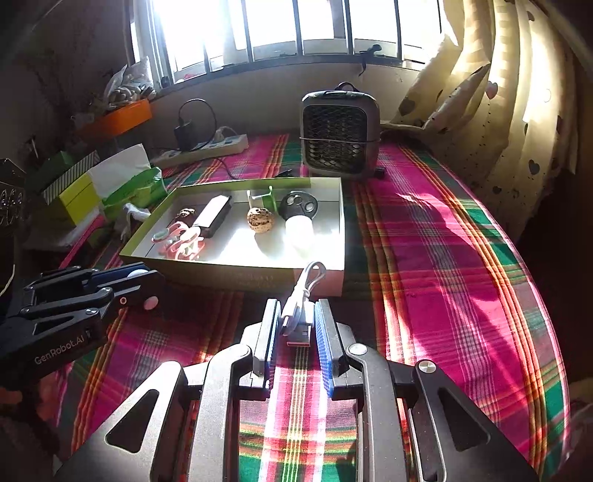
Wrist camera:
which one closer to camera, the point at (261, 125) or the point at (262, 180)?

the point at (262, 180)

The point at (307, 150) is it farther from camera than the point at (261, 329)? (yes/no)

yes

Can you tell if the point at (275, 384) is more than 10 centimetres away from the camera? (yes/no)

yes

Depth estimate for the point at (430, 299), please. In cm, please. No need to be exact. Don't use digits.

seventeen centimetres

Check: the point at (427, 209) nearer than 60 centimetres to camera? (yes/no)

yes

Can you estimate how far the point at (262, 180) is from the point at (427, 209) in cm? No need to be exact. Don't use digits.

twenty-two centimetres

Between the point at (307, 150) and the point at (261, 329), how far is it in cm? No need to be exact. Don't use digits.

twenty-nine centimetres

